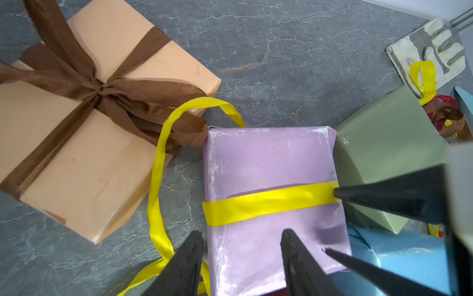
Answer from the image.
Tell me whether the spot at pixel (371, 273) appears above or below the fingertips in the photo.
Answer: Below.
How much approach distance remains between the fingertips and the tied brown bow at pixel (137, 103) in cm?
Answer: 8.0 cm.
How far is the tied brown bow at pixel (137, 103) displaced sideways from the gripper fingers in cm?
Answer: 8.7 cm to the left.
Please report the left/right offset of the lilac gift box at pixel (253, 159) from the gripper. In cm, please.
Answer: 1.4 cm to the right.
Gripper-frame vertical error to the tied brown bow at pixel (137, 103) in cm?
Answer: 5.4 cm up.
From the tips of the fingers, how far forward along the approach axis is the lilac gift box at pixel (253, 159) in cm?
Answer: 6.6 cm.
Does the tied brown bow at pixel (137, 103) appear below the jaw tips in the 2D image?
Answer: No.
